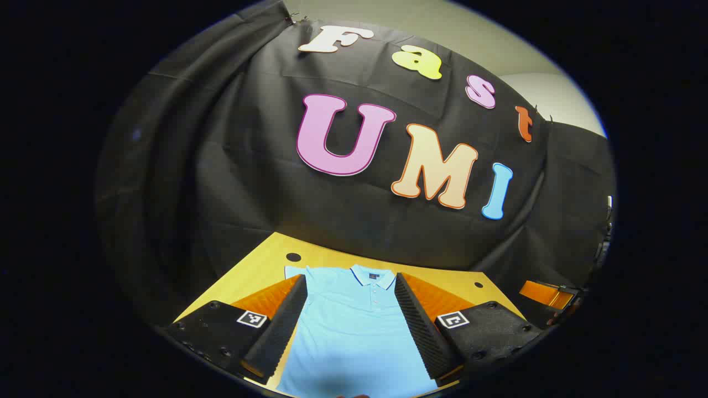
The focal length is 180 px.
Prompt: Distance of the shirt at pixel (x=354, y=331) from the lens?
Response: around 301 millimetres

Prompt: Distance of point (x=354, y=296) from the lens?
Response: around 411 millimetres

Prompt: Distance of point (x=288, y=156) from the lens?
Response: around 557 millimetres

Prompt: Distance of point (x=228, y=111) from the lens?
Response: around 486 millimetres

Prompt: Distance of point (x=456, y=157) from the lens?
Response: around 532 millimetres

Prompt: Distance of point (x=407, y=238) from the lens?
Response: around 628 millimetres

